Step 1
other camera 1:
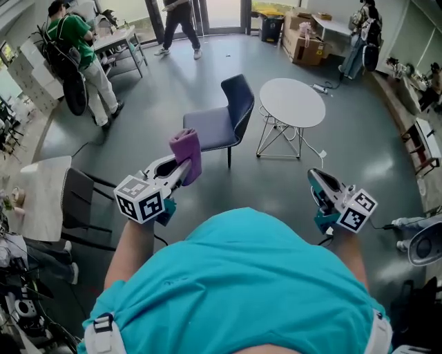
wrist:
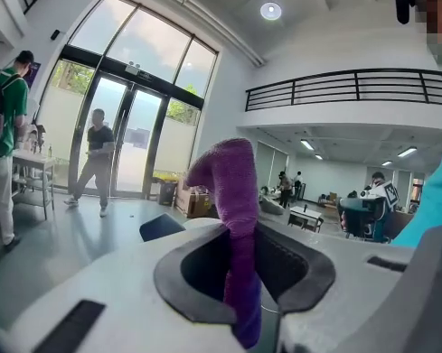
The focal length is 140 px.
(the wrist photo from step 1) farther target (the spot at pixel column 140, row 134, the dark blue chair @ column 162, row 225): The spot at pixel column 140, row 134
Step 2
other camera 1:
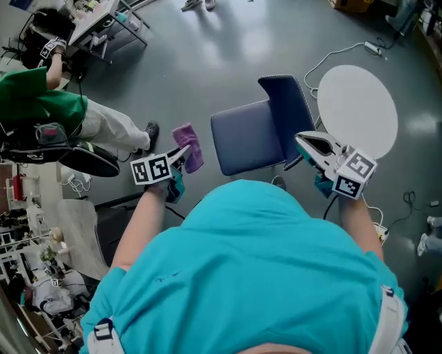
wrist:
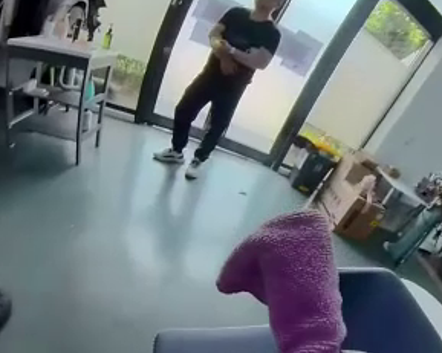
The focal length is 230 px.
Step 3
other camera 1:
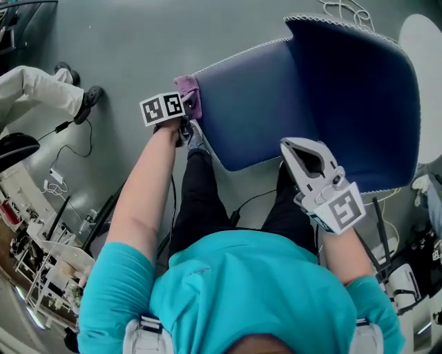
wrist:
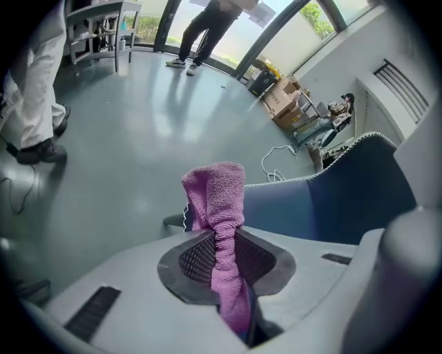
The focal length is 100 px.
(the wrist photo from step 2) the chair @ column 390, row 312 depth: 1 ft
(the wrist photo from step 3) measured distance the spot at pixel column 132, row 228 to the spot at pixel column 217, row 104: 4 ft
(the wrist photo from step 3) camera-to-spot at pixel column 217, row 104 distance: 3 ft
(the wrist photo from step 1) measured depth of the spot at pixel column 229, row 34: 8 ft
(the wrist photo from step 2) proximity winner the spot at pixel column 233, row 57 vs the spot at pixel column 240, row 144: The spot at pixel column 233, row 57
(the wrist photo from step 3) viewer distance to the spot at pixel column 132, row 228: 1 ft
